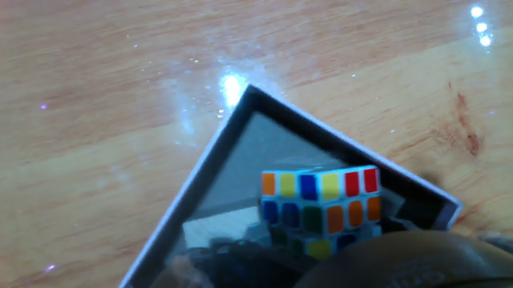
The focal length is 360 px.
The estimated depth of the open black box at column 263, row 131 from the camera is 11.1 in.
